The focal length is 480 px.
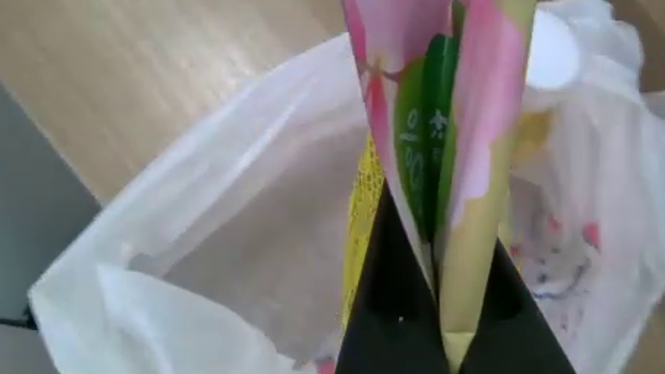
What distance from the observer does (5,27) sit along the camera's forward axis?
0.337 meters

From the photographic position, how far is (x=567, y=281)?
0.319m

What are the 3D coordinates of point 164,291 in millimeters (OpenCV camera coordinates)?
(-76, 48, 223)

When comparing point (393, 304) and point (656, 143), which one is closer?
point (393, 304)

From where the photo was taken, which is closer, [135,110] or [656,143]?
[656,143]

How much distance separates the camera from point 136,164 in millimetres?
329

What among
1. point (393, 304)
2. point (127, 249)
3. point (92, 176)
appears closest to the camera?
point (393, 304)

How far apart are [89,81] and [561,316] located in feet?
1.174

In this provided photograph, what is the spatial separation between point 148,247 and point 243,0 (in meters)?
0.219

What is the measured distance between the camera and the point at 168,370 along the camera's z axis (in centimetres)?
21.6

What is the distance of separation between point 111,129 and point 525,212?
11.74 inches

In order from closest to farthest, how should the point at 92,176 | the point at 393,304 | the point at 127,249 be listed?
the point at 393,304, the point at 127,249, the point at 92,176

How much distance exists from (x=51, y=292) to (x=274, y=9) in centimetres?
24.6

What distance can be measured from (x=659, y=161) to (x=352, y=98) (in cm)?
16.0

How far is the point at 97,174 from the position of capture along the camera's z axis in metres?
0.326

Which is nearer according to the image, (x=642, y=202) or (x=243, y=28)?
(x=642, y=202)

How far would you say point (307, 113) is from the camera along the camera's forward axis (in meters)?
0.234

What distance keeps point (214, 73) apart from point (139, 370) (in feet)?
0.689

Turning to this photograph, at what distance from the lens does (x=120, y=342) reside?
0.219 metres

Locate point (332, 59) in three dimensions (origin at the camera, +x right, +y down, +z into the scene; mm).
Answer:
(0, -62, 232)

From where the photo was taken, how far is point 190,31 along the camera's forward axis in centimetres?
35.4

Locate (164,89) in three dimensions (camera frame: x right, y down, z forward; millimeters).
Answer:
(-115, -67, 343)

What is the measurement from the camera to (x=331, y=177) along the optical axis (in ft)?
1.075
